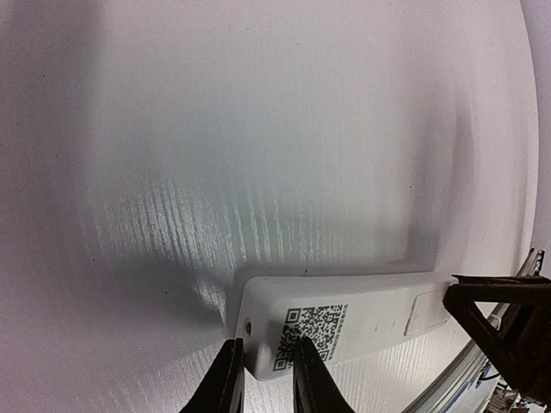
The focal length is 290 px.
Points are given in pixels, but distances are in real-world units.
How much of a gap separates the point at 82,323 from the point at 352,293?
9.7cm

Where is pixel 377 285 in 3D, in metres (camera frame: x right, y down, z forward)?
(0.049, 0.037, 0.121)

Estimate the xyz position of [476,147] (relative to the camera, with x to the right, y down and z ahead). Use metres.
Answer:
(0.175, -0.045, 0.200)

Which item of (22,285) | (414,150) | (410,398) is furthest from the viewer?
(410,398)

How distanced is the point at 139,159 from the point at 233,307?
0.202 ft

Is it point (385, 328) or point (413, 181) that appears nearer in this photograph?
point (385, 328)

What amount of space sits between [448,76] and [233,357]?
0.694ft

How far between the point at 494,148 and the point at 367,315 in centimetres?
24.0

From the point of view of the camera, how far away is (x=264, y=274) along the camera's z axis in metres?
0.11

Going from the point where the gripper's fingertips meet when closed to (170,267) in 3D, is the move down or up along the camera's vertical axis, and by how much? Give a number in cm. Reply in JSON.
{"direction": "up", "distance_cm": 3.2}

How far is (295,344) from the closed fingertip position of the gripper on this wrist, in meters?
0.01

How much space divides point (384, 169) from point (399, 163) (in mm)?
13

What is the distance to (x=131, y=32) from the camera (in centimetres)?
7.3

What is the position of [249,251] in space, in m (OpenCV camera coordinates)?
(-0.006, 0.018, 0.103)

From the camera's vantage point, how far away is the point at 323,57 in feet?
0.36

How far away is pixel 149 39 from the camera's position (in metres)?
0.08

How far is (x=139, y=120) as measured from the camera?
3.12 inches

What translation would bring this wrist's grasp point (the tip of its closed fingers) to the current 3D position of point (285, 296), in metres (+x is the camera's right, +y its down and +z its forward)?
(0.006, -0.022, -0.001)

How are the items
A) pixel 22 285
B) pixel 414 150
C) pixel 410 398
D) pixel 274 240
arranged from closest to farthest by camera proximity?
pixel 22 285
pixel 274 240
pixel 414 150
pixel 410 398

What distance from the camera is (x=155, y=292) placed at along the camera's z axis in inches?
3.44

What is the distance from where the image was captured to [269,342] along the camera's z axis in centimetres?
8.9

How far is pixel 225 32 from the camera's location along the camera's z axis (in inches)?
3.47

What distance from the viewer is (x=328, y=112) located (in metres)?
0.11

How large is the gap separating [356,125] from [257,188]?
0.06 meters

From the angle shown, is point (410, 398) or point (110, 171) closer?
point (110, 171)

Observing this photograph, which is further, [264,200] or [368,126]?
[368,126]

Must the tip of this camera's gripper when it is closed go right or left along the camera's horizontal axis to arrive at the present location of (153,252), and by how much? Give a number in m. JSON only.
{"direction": "left", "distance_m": 0.035}
